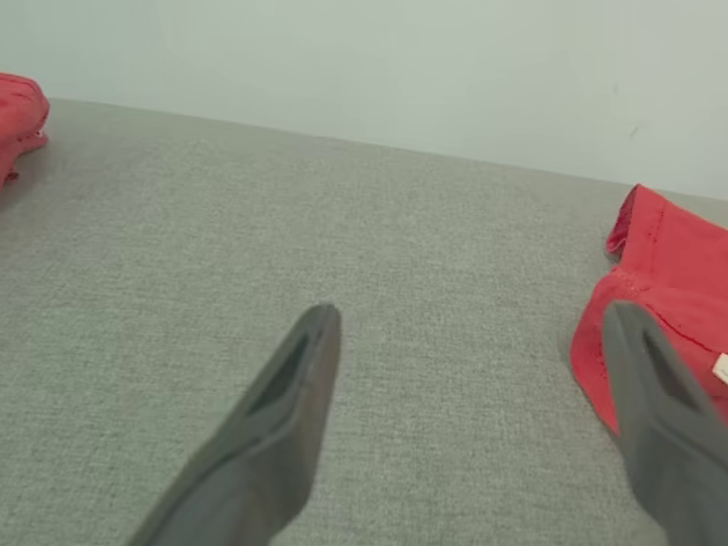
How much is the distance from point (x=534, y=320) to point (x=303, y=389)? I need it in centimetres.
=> 21.7 centimetres.
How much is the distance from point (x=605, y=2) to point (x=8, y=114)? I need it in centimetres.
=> 49.0 centimetres.
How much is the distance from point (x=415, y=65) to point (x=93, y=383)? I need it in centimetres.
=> 46.8 centimetres.
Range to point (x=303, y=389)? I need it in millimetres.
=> 91 millimetres.
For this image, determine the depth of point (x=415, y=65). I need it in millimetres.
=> 623 millimetres.
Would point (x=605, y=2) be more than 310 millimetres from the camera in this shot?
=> Yes.
